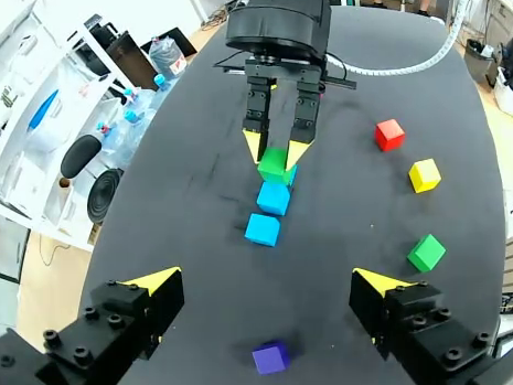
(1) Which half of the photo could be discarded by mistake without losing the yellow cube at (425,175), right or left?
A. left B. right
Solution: A
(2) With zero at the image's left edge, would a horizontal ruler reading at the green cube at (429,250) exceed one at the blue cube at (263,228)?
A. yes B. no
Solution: A
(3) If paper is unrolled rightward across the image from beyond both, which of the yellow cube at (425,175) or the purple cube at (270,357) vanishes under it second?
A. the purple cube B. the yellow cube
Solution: B
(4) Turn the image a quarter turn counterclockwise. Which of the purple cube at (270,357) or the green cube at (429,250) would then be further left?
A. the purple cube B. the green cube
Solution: B
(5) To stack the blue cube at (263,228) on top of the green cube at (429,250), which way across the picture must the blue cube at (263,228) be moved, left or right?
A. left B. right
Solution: B
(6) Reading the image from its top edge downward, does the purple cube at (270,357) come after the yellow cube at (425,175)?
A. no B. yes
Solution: B
